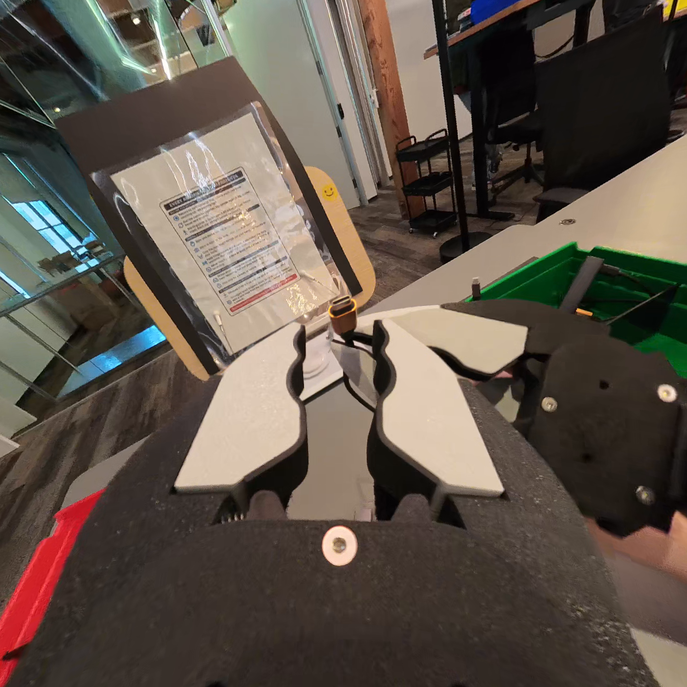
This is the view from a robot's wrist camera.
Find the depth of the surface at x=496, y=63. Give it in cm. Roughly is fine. 205
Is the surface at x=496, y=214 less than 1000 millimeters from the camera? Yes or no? no
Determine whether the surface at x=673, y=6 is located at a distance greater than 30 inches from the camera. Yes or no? yes
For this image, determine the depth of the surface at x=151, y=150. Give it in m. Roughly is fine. 0.38
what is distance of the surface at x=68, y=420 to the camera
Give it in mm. 2404
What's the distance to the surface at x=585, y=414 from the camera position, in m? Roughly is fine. 0.12
